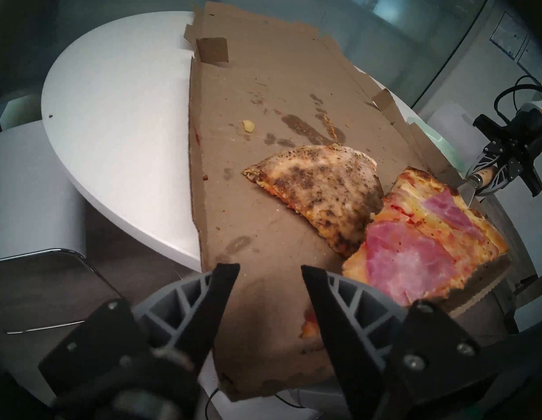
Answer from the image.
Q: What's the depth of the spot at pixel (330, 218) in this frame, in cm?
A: about 19.4 cm
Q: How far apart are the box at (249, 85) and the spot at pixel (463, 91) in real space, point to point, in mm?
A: about 2019 mm
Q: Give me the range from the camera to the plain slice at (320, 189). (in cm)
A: about 20.8 cm
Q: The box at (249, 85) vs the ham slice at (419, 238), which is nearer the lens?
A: the ham slice
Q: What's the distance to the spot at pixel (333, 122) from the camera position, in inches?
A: about 13.6 in
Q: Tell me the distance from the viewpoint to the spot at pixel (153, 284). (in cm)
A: about 77.7 cm
